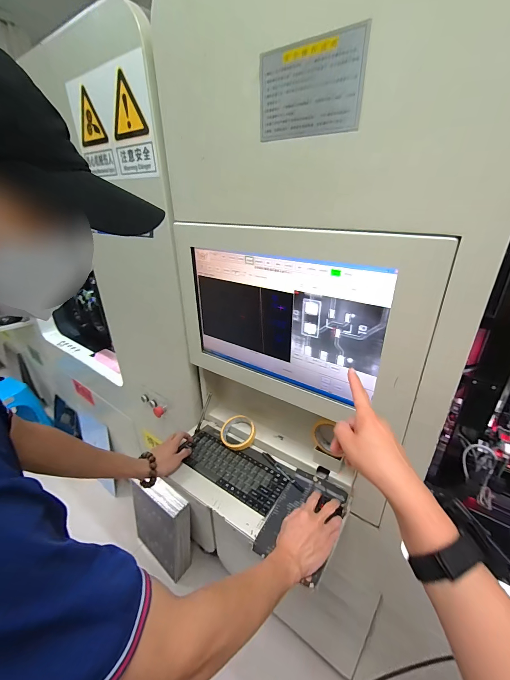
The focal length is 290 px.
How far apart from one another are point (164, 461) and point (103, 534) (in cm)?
108.6

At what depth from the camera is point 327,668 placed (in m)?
0.876

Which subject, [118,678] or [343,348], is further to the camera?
[343,348]

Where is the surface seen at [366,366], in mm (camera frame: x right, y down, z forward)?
(185, 43, 488)

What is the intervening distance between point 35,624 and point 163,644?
12.3 cm

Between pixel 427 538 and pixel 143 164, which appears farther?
pixel 143 164

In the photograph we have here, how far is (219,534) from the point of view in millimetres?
1117

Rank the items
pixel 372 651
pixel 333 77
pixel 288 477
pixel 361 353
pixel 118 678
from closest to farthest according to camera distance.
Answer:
pixel 118 678
pixel 333 77
pixel 361 353
pixel 288 477
pixel 372 651

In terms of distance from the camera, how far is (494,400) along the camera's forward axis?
635 mm

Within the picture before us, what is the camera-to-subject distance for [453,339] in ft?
1.284

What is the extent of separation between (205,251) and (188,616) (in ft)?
1.827

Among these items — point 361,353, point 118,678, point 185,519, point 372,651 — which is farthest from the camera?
point 185,519

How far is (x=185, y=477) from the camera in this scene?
0.678 meters

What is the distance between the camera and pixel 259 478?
26.78 inches

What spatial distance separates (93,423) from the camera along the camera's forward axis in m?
1.580

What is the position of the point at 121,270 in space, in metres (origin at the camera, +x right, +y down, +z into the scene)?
(-0.409, -0.215, 0.902)

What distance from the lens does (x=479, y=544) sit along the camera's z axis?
0.903ft

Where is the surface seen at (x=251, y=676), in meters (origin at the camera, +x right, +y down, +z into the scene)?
(-0.010, 1.029, 0.898)

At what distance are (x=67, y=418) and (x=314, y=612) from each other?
5.261 feet

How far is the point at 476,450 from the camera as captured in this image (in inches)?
25.32

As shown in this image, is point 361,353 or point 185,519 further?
point 185,519

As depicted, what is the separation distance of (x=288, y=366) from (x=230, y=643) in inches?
15.77

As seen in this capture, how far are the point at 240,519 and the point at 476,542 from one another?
42.7cm
